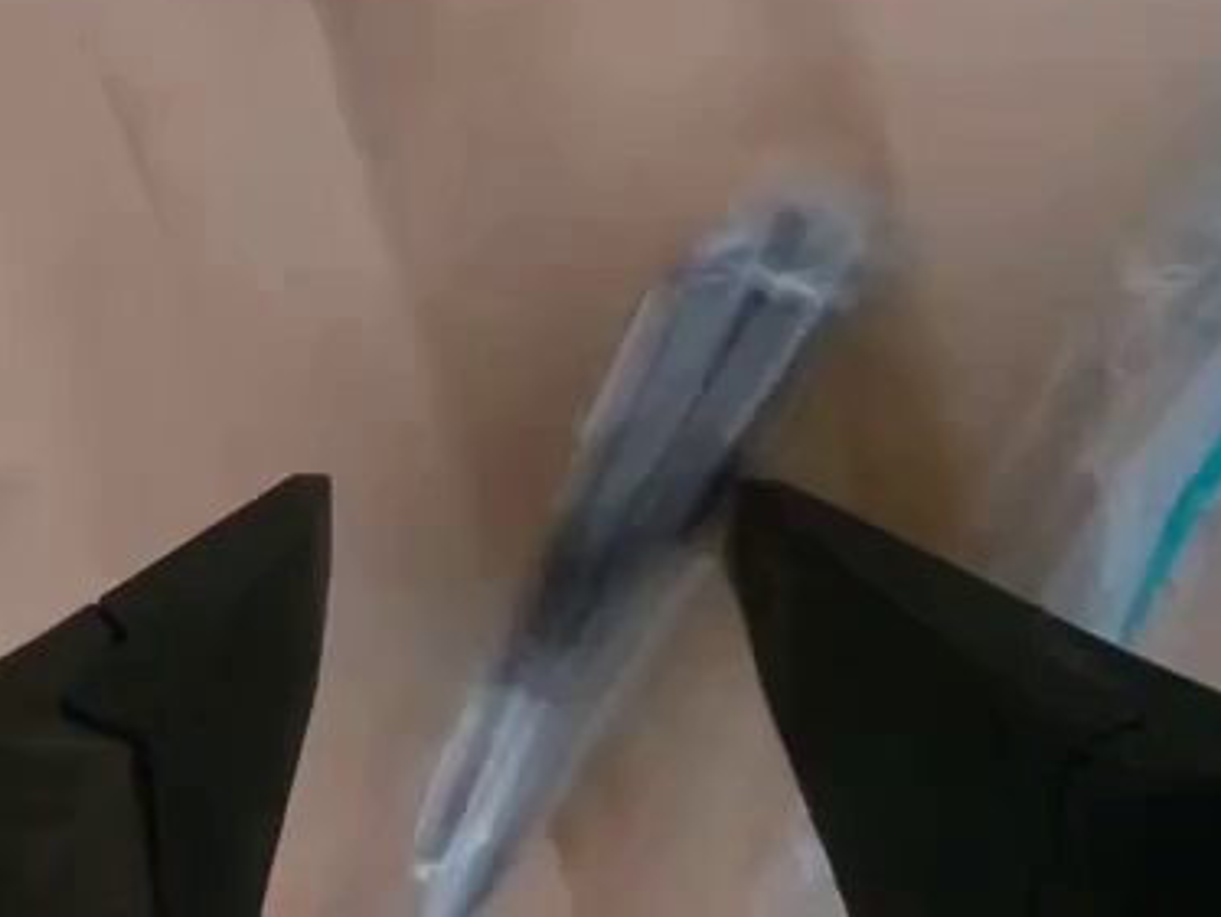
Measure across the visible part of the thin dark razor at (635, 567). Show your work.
Actual size ≈ 1.5 cm
Opposite edges: (556, 526), (681, 591)
Apparent size = √((681 − 556)² + (591 − 526)²) = 141 px
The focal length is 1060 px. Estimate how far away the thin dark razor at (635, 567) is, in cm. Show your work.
Depth = focal length × actual size / apparent size = 1060 × 1.5 / 141 = 11.3 cm
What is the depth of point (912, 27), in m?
0.099
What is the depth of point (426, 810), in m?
0.123
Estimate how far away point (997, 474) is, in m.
0.103
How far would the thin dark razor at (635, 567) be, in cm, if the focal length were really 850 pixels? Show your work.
Depth = focal length × actual size / apparent size = 850 × 1.5 / 141 = 9.0 cm
